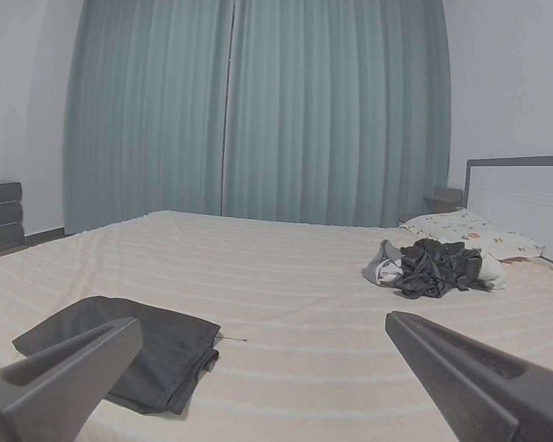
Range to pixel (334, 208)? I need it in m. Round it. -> Estimated at 1.94 m.
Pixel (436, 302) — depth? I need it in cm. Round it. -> Close to 67 cm.
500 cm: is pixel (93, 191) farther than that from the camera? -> no
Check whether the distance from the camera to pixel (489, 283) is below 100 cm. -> yes
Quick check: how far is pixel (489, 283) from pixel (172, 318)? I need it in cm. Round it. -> Close to 89 cm.
